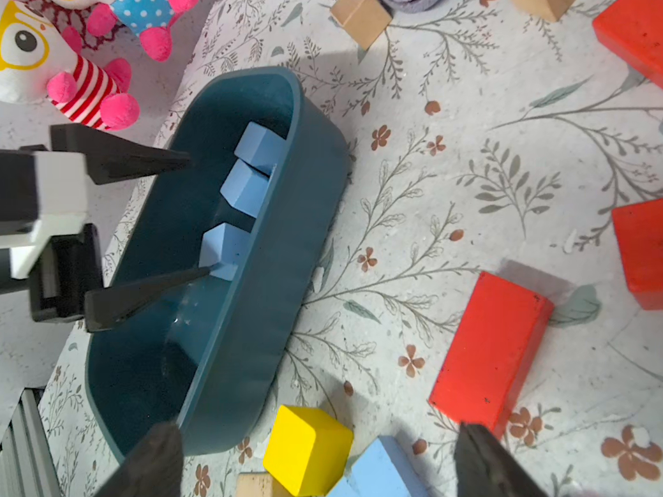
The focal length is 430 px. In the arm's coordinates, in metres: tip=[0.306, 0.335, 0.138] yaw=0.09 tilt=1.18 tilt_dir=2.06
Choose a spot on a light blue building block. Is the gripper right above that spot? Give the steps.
Light blue building block: at (262, 148)
Spot straight below the gripper: (529, 471)
Gap right in the image ≈ -0.139 m
Gap up in the image ≈ 0.203 m
Image right, in the arm's axes = (cos(yaw), sin(yaw)) = (cos(0.09), sin(0.09)) = (0.996, 0.090)
Image up, in the arm's axes = (-sin(yaw), cos(yaw)) = (-0.090, 0.996)
Move = gap right × image right + gap up × image up = -0.139 × (0.996, 0.090) + 0.203 × (-0.090, 0.996) = (-0.157, 0.190) m
New position = tip + move = (0.306, 0.335) + (-0.157, 0.190) = (0.149, 0.525) m
Length of the move = √((-0.157)² + 0.190²) = 0.246 m
Lined up (within 0.02 m)? 0.246 ≥ 0.02, so no
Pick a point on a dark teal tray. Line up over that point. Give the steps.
Dark teal tray: at (156, 362)
Spot straight below the gripper: (529, 471)
Gap right in the image ≈ -0.276 m
Gap up in the image ≈ 0.076 m
Image right, in the arm's axes = (cos(yaw), sin(yaw)) = (cos(0.09), sin(0.09)) = (0.996, 0.090)
Image up, in the arm's axes = (-sin(yaw), cos(yaw)) = (-0.090, 0.996)
Move = gap right × image right + gap up × image up = -0.276 × (0.996, 0.090) + 0.076 × (-0.090, 0.996) = (-0.282, 0.051) m
New position = tip + move = (0.306, 0.335) + (-0.282, 0.051) = (0.024, 0.386) m
Length of the move = √((-0.282)² + 0.051²) = 0.287 m
Lined up to begin with (within 0.02 m)? 0.287 ≥ 0.02, so no
